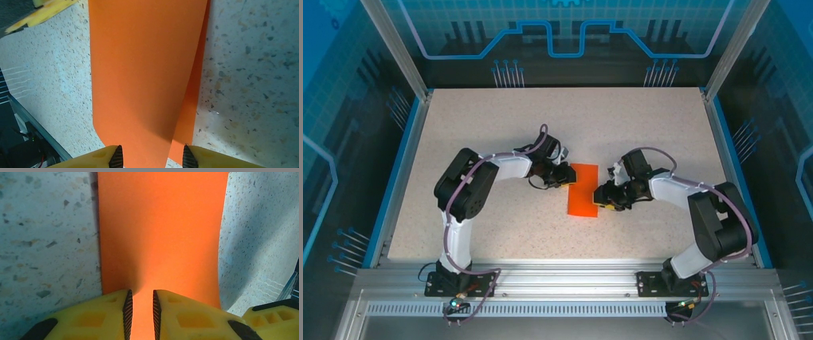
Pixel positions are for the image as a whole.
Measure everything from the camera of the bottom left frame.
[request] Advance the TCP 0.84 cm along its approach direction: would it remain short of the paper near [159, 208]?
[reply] Yes.
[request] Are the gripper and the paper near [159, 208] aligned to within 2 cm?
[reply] No.
